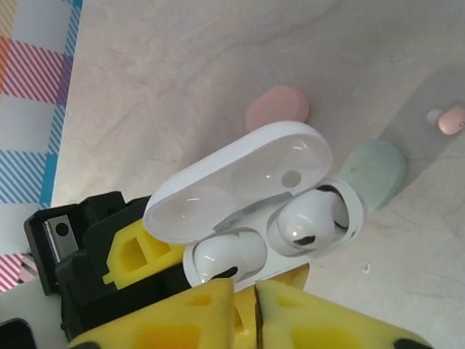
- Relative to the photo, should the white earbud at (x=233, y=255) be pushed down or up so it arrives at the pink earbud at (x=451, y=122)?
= up
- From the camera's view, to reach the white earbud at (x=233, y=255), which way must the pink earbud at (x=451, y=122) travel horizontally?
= left
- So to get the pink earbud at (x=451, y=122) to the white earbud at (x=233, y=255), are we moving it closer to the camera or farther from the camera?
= closer
